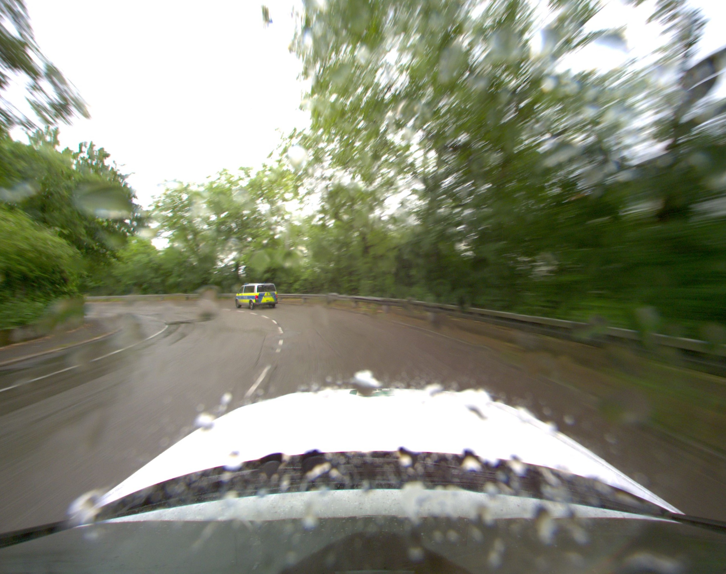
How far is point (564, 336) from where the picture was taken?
4.29 m

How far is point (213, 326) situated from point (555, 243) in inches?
530

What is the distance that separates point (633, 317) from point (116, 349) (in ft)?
42.3

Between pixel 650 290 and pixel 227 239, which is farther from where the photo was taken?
pixel 227 239

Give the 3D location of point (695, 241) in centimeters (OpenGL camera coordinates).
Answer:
(523, 69, -434)

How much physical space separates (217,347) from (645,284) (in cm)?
990

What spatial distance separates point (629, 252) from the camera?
19.5 feet

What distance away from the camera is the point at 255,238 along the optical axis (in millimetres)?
29521

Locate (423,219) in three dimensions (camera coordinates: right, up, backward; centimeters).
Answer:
(232, 269, -1128)

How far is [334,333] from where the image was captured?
344 inches

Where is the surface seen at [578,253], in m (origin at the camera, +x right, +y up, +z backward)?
(5.06, 0.77, -6.54)

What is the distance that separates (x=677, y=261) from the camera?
5096 mm

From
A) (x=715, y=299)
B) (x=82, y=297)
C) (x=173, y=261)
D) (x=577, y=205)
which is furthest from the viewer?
(x=173, y=261)

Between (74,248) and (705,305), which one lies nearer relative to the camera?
(705,305)

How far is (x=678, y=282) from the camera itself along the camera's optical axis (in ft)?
16.0

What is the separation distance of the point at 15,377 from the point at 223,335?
6.81m

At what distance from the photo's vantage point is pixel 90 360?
685 centimetres

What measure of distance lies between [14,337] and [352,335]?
11149 mm

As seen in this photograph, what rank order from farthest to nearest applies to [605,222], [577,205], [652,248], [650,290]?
1. [605,222]
2. [577,205]
3. [652,248]
4. [650,290]

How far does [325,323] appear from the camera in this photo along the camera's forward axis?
36.9ft

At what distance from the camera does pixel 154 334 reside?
1070 centimetres

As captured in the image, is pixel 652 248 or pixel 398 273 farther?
pixel 398 273

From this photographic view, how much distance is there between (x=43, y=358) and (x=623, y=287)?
14.6 metres
